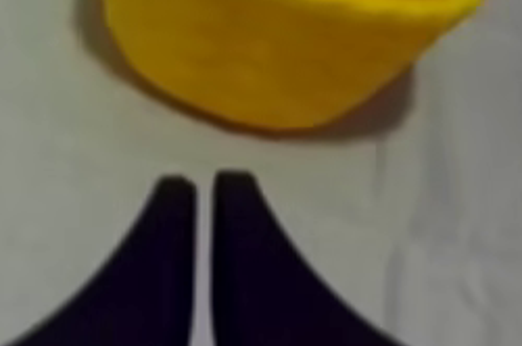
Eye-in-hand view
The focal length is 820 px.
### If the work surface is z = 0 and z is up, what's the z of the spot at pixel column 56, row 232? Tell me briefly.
It's 0.0cm up.

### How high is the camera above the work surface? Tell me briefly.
It's 31.1cm up.

